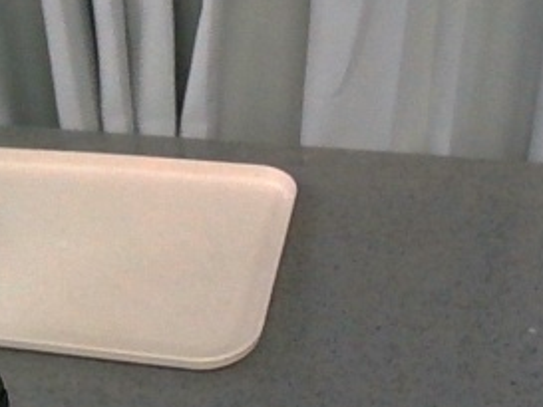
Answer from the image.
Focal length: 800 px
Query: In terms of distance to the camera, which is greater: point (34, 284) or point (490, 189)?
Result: point (490, 189)
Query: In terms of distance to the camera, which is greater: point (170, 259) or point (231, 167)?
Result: point (231, 167)
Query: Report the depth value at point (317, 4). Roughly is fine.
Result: ~596 mm
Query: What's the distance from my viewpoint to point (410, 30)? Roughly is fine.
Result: ~593 mm
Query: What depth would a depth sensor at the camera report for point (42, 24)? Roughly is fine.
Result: ~677 mm
